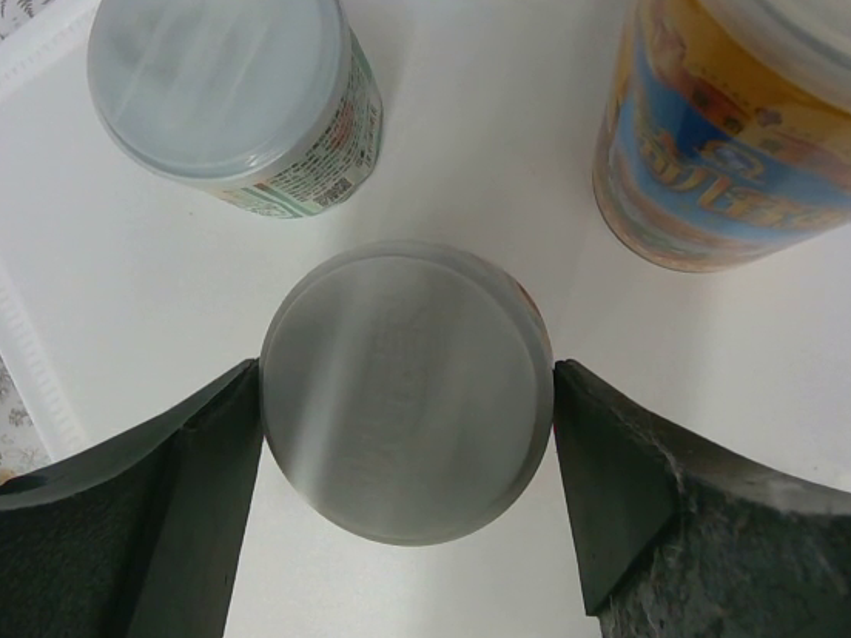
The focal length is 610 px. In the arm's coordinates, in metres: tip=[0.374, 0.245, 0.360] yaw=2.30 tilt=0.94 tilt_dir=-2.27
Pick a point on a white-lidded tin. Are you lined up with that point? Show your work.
White-lidded tin: at (228, 74)
Where the gripper would land if lowered straight down: (408, 358)
Error right in the image ≈ -0.040 m
Error up in the image ≈ 0.069 m
Image right, in the arm's axes = (cos(yaw), sin(yaw)) = (cos(2.30), sin(2.30)) = (-0.666, 0.746)
Image up, in the arm's axes = (-sin(yaw), cos(yaw)) = (-0.746, -0.666)
Move = error right × image right + error up × image up = -0.040 × (-0.666, 0.746) + 0.069 × (-0.746, -0.666) = (-0.025, -0.076) m
New position = tip + move = (0.374, 0.245) + (-0.025, -0.076) = (0.349, 0.169) m
Distance to move = √((-0.025)² + (-0.076)²) = 0.080 m
Lined up (within 0.02 m)? 0.080 ≥ 0.02, so no
